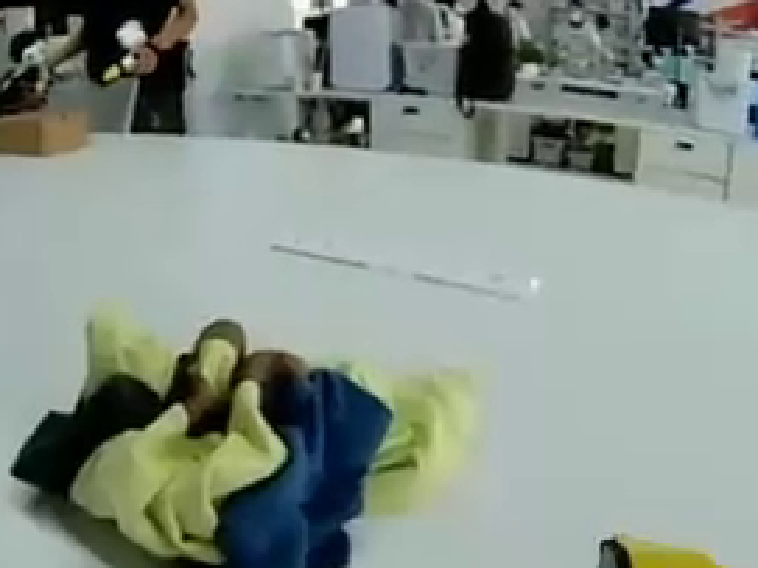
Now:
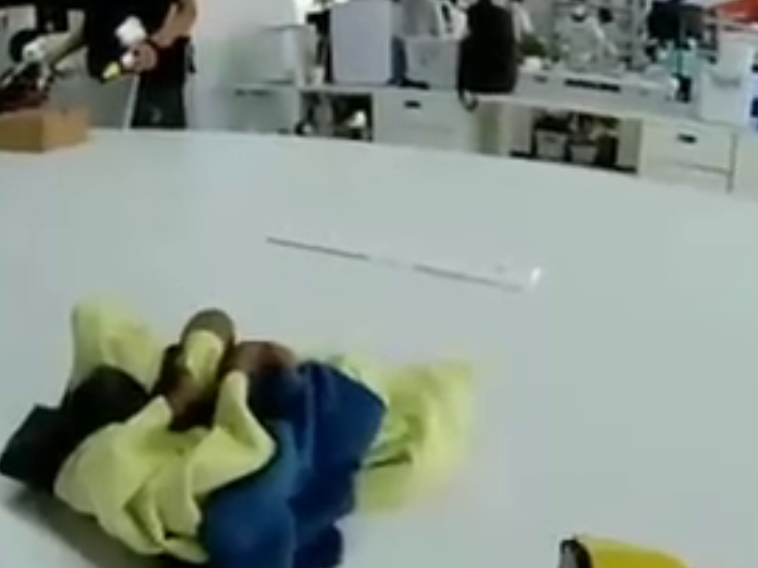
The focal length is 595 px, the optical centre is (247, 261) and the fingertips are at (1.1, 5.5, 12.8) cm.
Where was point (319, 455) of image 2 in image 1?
[330, 461]
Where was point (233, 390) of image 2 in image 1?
[246, 397]
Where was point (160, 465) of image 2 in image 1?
[178, 471]
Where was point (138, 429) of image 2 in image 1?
[156, 435]
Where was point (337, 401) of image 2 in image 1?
[345, 408]
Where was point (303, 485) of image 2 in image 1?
[314, 489]
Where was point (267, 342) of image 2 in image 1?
[278, 351]
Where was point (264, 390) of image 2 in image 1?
[276, 397]
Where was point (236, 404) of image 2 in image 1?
[249, 411]
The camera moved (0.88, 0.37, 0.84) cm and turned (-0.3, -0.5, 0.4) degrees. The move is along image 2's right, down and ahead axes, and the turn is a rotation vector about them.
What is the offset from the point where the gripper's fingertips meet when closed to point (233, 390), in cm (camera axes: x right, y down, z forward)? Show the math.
Same point in image 1: (246, 397)
Lens distortion: small
With the camera's turn undone = (246, 397) rotated by (0.3, 0.5, -0.4) degrees = (252, 394)
Disparity in x = 252 - 233 = 19 px
Pixels from centre = 252 - 247 = 5 px
Depth = (focal length * move right - pixels from centre * move ahead) / disparity = (595 * 0.88 - 5 * 0.84) / 19 = (523.6 - 4.2) / 19 = 519.4 / 19 = 27.3 cm
Right of the camera = (x - centre x) * depth / focal length = (233 - 247) * 27.3 / 595 = -0.6 cm
Down from the camera = (y - centre y) * depth / focal length = (390 - 261) * 27.3 / 595 = 5.9 cm
From the fingertips = (right, down, depth) - fingertips = (-0.6, 5.9, 27.3) - (1.1, 5.5, 12.8) = (-1.7, 0.4, 14.5) cm
Between the fingers? no
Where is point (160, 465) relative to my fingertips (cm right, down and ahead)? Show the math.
Same point in image 1: (178, 471)
Lens distortion: small
With the camera's turn undone = (178, 471) rotated by (0.3, 0.5, -0.4) degrees = (185, 468)
Disparity in x = 185 - 160 = 25 px
Pixels from centre = 185 - 247 = -62 px
Depth = (focal length * move right - pixels from centre * move ahead) / disparity = (595 * 0.88 - (-62) * 0.84) / 25 = (523.6 - (-52.08)) / 25 = 575.68 / 25 = 23.0 cm
Right of the camera ~ -3.5 cm
Down from the camera ~ 8.3 cm
From the fingertips = (right, down, depth) - fingertips = (-3.5, 8.3, 23.0) - (1.1, 5.5, 12.8) = (-4.6, 2.8, 10.2) cm
Between the fingers? no
